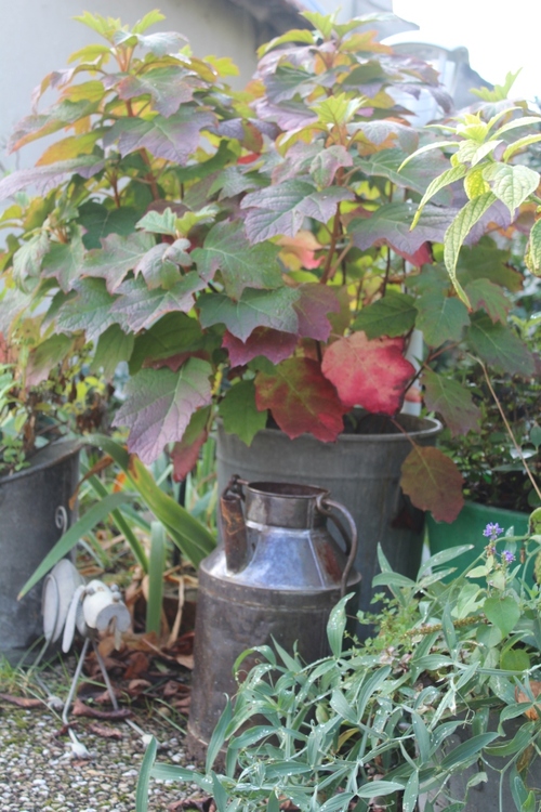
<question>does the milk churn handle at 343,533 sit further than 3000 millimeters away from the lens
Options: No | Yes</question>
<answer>No</answer>
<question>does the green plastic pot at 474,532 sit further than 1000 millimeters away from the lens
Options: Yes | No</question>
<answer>Yes</answer>
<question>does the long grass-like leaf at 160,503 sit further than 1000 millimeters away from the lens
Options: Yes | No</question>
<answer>Yes</answer>
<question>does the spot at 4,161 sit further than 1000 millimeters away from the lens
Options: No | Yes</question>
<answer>Yes</answer>
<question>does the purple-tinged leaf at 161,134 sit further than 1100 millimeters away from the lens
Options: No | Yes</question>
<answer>Yes</answer>
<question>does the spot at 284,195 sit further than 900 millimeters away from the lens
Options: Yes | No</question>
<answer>Yes</answer>
